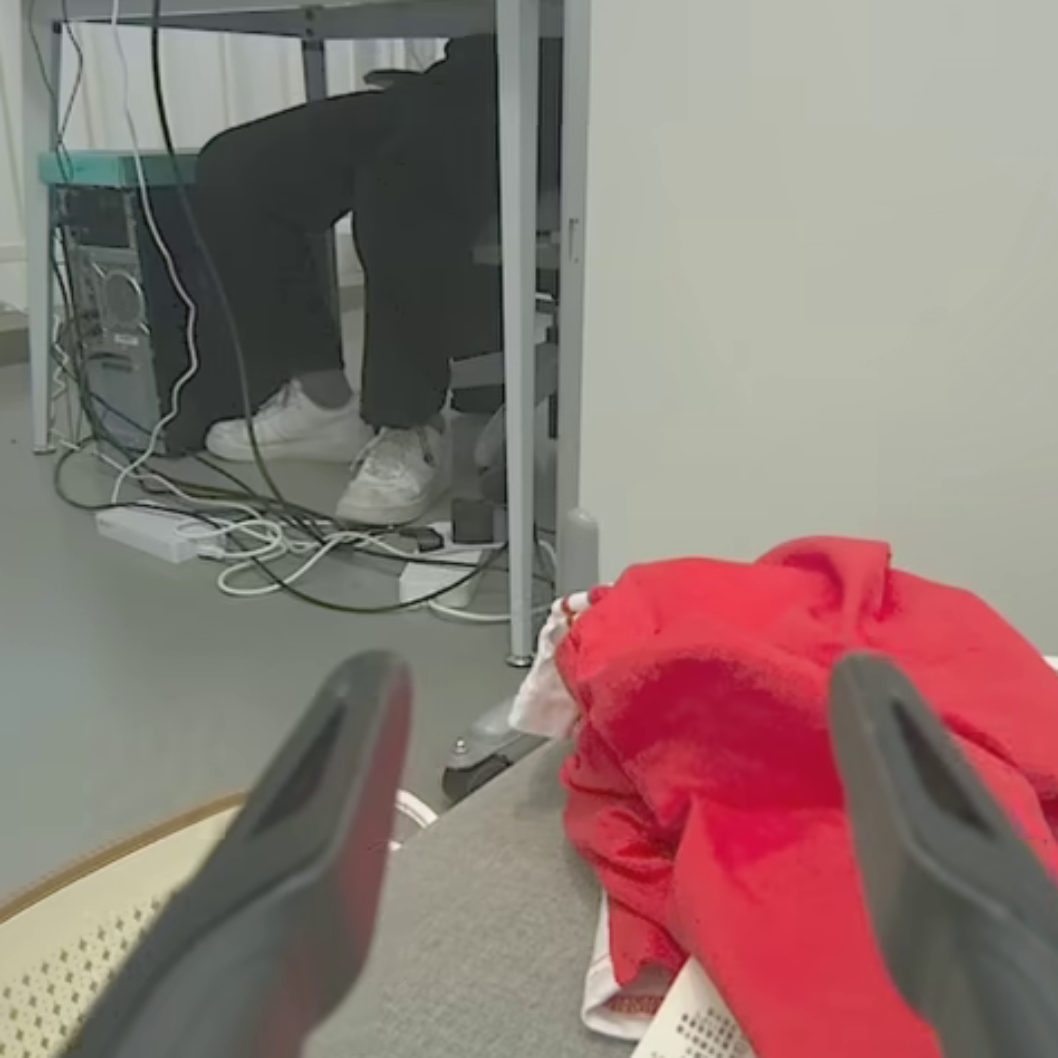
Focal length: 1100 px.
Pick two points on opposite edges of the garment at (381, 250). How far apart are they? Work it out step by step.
True size ≈ 50.9 cm
Opposite edges: (334, 99), (434, 418)
Apparent size = √((434 - 334)² + (418 - 99)²) = 334 px
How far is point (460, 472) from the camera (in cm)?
165.0
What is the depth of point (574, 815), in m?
0.352
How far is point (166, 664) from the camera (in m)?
1.290
